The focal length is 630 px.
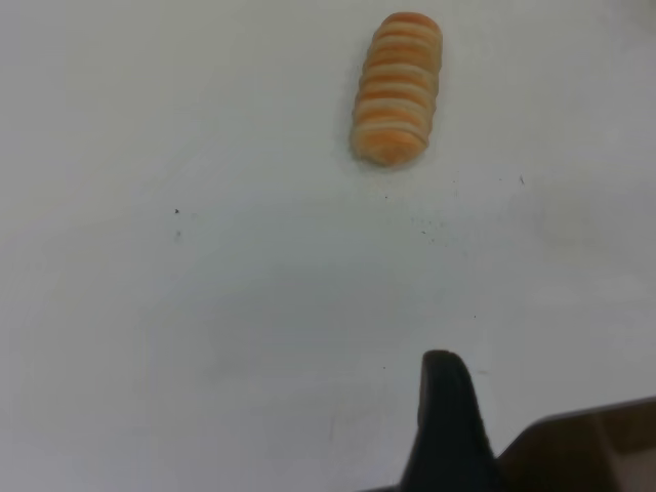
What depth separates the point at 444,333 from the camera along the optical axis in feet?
1.45

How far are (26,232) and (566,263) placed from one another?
1.344 feet

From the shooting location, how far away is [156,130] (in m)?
0.53

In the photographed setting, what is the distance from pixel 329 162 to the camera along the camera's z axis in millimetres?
511

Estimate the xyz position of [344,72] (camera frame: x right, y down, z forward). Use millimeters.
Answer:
(9, -159, 553)

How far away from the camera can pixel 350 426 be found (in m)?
0.41

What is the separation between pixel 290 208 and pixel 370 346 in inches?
5.08

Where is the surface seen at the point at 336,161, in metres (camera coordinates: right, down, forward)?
(0.002, -0.075, 0.511)

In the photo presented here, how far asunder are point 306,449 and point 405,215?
0.19 meters

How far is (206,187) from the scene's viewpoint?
0.50m

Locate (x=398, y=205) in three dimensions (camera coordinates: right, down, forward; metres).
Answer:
(0.050, -0.037, 0.490)

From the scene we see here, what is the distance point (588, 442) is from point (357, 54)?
0.37 meters

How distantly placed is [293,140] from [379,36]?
11.4 cm

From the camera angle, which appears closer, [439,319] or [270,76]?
[439,319]

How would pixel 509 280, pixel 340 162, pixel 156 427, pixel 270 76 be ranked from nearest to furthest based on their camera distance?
pixel 156 427 → pixel 509 280 → pixel 340 162 → pixel 270 76

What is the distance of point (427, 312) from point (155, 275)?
0.20m

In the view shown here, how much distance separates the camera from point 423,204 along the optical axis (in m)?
0.49

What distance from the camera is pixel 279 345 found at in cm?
44.1

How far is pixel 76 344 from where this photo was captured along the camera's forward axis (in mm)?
448

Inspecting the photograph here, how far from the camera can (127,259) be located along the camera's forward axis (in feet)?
1.56

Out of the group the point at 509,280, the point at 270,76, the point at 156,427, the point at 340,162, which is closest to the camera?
the point at 156,427

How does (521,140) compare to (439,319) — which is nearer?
(439,319)
